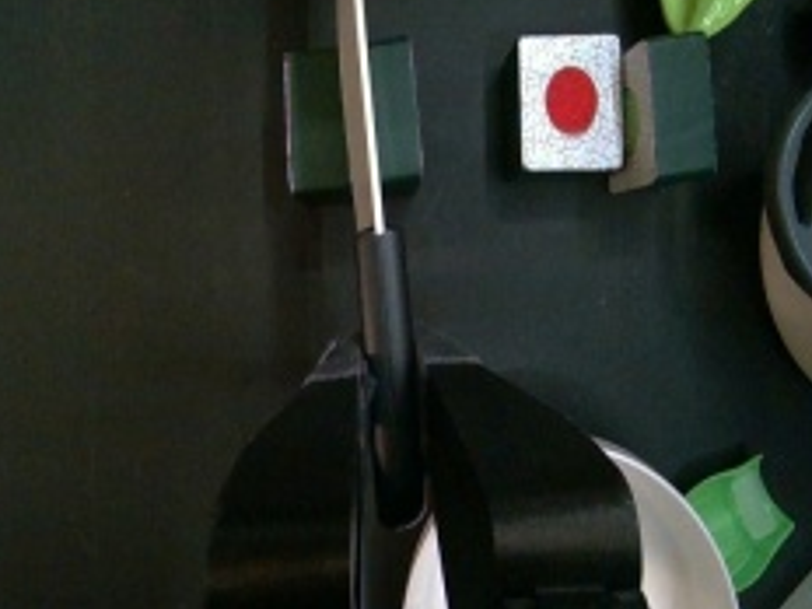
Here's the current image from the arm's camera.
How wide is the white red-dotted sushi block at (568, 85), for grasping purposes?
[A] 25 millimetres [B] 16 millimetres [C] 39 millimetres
[C]
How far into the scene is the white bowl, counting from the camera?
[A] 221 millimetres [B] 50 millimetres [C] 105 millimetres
[A]
